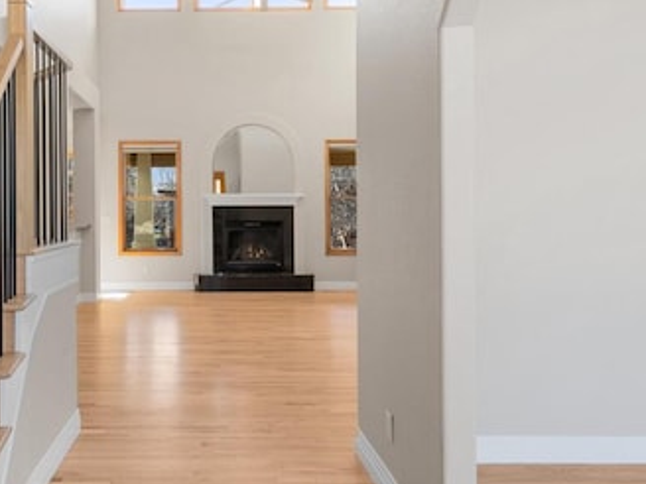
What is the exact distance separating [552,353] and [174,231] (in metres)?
7.32

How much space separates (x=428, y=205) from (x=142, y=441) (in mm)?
2017

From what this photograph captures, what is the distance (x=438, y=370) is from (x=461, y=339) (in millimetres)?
134

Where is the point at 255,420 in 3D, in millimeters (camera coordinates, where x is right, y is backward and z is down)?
(-398, -3845, 1010)

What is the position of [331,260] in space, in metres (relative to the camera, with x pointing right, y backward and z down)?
(0.09, -10.31, 0.28)

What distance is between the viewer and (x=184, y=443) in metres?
3.43

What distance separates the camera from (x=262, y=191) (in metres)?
10.6

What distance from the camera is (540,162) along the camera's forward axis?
11.2 feet

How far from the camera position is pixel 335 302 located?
8823 mm

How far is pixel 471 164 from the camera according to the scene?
89.0 inches

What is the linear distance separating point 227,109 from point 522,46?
23.3 ft

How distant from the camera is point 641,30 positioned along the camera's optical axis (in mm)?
3475

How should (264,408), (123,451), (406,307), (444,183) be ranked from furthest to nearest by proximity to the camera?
(264,408) → (123,451) → (406,307) → (444,183)

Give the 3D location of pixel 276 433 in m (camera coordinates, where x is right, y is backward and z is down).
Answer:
(-0.26, -3.64, 1.02)

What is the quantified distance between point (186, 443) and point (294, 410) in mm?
811

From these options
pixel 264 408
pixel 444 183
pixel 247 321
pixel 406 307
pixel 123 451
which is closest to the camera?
pixel 444 183

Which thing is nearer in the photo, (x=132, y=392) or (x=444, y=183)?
(x=444, y=183)

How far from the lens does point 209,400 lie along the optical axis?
4.18 m

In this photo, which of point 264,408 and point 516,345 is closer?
point 516,345

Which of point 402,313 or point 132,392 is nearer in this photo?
point 402,313

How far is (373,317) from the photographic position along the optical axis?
3.20m

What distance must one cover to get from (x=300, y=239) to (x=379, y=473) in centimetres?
733

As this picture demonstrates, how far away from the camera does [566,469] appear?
3.40 metres
